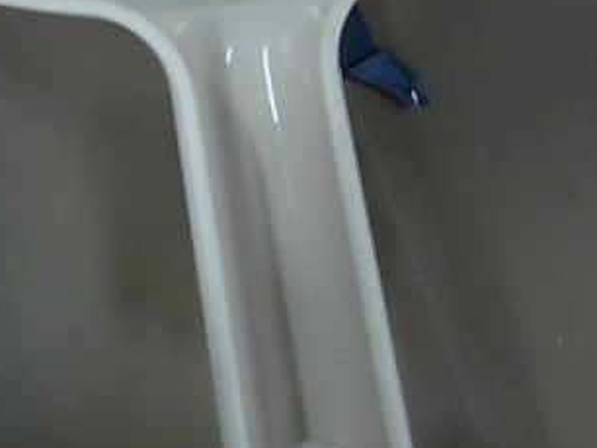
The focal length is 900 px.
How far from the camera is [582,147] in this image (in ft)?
0.767

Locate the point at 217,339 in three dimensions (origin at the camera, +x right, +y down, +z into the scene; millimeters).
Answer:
(-13, 19, 149)

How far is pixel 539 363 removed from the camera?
0.774ft

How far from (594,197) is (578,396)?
0.051 metres

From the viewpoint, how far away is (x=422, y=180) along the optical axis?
0.230 metres

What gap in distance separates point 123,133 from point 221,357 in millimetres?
91

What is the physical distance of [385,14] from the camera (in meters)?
0.227

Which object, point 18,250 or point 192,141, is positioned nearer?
point 192,141

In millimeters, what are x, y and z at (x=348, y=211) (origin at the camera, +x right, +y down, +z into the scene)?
(8, -2, 153)

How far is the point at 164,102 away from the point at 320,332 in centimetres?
9.2

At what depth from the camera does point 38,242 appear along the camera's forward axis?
0.726 ft

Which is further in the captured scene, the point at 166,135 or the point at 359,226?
the point at 166,135

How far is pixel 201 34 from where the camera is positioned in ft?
0.515

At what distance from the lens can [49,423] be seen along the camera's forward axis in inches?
8.83

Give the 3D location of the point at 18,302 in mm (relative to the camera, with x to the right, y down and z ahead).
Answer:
(-70, 20, 222)

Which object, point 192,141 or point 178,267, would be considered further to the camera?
point 178,267

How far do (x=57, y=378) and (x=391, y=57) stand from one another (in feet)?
0.380

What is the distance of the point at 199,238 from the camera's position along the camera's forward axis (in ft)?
0.497

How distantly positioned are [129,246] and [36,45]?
5.5 centimetres

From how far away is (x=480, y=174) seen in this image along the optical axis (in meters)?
0.232
